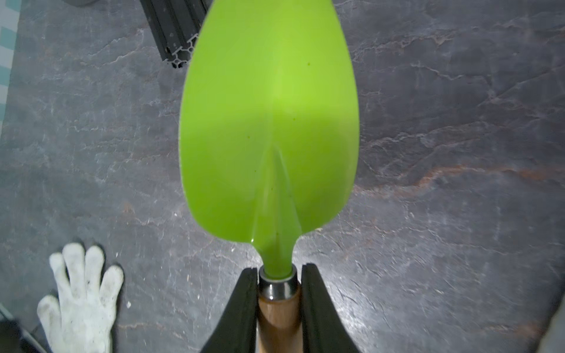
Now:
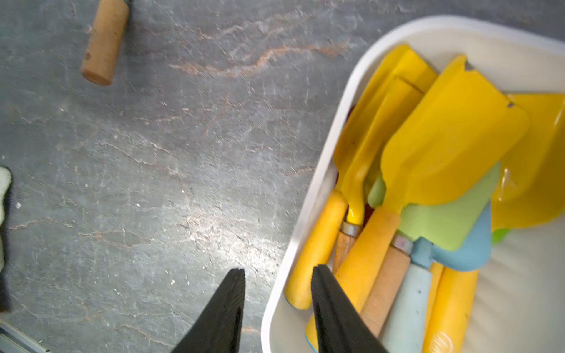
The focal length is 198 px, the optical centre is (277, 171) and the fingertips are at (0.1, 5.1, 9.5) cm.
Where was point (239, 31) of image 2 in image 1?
[391, 145]
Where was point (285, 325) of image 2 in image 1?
out of view
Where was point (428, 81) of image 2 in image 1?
out of view
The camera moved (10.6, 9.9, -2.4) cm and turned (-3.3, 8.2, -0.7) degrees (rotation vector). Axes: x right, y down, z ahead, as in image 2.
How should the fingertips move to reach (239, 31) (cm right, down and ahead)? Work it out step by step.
Match in image 1: (391, 145)
Lens distortion: small
Without the rotation = (391, 145) rotated by (3.3, -8.2, 0.7) degrees = (357, 137)
Disparity in x = 357 - 239 = 118 px
Pixels from centre = 357 - 277 = 80 px
Depth = (focal length * move right - pixels from centre * move ahead) / disparity = (198 * 10.6 - 80 * (-2.4)) / 118 = (2098.8 - (-192)) / 118 = 2290.8 / 118 = 19.4 cm
Right of the camera: about -3.8 cm
Down from the camera: about -12.7 cm
Offset = (right, down, depth) - fingertips = (-3.8, -12.7, 19.4) - (0.1, 5.1, 9.5) = (-3.9, -17.8, 9.9) cm
Between the fingers? no
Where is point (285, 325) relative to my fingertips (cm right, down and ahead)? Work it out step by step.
Match in image 1: out of view, so can't triangulate
Estimated depth: about 14.9 cm
Right of the camera: about 0.5 cm
Down from the camera: about 10.8 cm
Offset = (right, down, depth) - fingertips = (0.5, 10.8, 14.9) - (0.1, 5.1, 9.5) = (0.4, 5.7, 5.4) cm
Between the fingers? no
